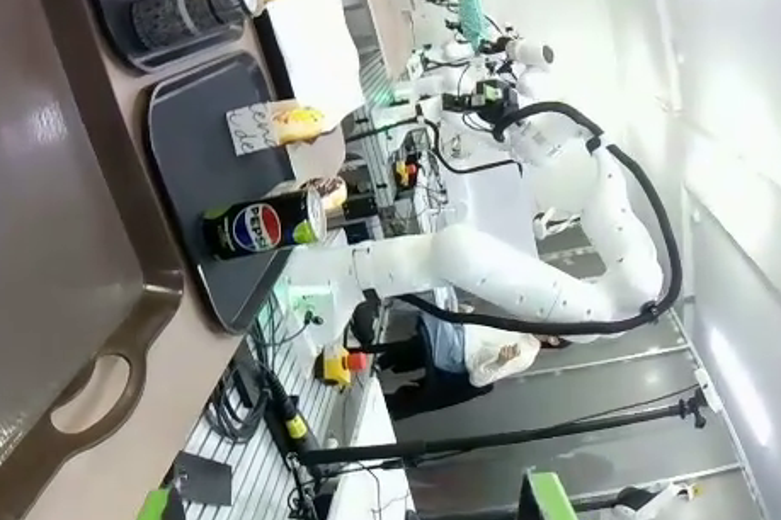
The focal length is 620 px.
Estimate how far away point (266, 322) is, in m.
1.084
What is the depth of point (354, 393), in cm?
140.0
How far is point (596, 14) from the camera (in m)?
3.283
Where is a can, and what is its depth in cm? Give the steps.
Location: (286, 220)
Edge pixels: (205, 237), (323, 212)
Size in the image = √((323 − 205)² + (237 − 212)²) = 121 px
Real size ≈ 11.7 cm
Distance from the camera = focal length × real size ÷ size in the image = 620 × 11.7 ÷ 121 = 60.0 cm
